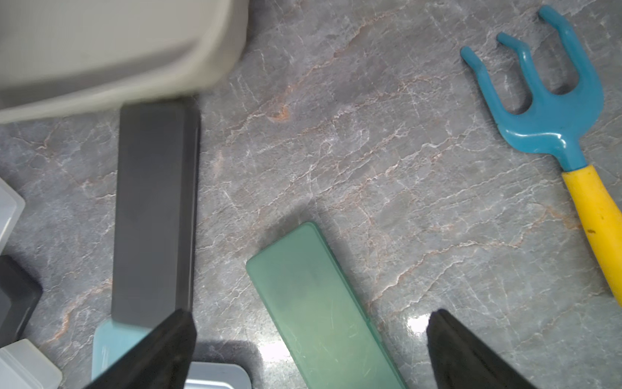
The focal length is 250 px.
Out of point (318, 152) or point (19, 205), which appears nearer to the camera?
point (318, 152)

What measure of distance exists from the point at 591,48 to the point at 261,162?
0.281 m

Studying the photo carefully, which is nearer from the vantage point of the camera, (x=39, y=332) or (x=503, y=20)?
(x=503, y=20)

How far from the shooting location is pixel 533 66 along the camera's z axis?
0.643 ft

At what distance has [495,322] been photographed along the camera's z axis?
0.211 meters

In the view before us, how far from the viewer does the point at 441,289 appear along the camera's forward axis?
21.6 cm

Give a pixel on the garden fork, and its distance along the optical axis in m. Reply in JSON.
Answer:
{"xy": [543, 113], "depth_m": 0.193}

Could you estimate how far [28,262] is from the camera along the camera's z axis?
278 mm

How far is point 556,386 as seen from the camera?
20.7cm

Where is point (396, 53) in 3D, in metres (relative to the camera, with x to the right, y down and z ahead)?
(0.074, -0.115, 0.214)

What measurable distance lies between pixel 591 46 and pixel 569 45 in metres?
0.021

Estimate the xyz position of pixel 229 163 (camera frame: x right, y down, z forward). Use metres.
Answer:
(-0.080, -0.028, 0.240)

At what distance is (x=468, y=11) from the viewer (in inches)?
8.09

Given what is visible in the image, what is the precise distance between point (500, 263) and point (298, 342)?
176 millimetres

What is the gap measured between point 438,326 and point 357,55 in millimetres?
204

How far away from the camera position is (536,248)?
20.5 cm

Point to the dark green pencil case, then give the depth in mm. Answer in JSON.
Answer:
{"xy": [319, 314], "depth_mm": 205}

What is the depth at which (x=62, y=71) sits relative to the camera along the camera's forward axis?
0.829 ft
